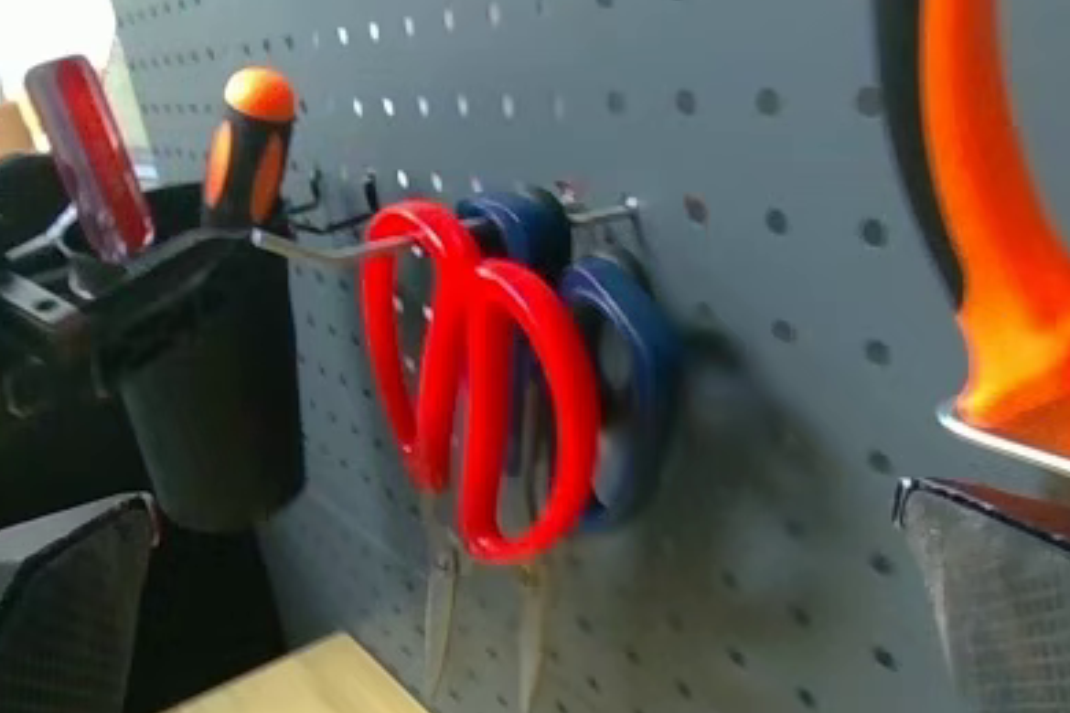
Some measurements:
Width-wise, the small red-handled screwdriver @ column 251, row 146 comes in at 2.4 centimetres.
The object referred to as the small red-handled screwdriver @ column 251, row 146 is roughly 5.0 centimetres long.
